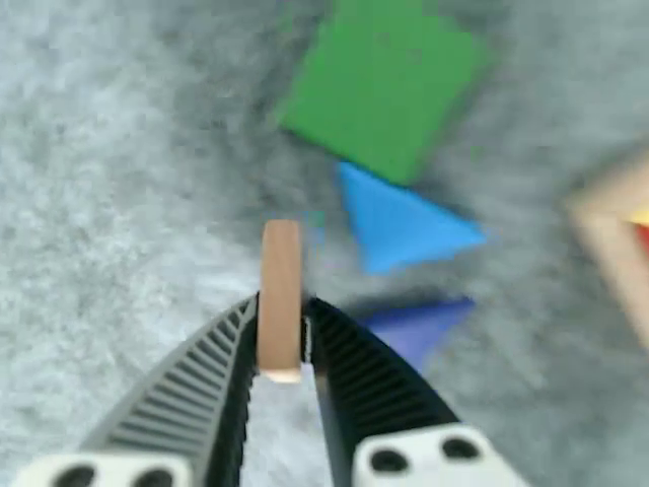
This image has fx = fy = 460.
larger camera distance the navy triangle at (415,327) or the green square at (390,85): The navy triangle.
the blue triangle at (406,226) camera depth: 5.2 in.
the surface at (150,117) depth from viewpoint: 4.9 in.
the surface at (103,389) z distance from camera: 6.6 in.
d(the surface at (388,320), the blue triangle at (406,226)): 1.3 in.
the surface at (101,59) compared to the surface at (388,320), nearer: The surface at (101,59).
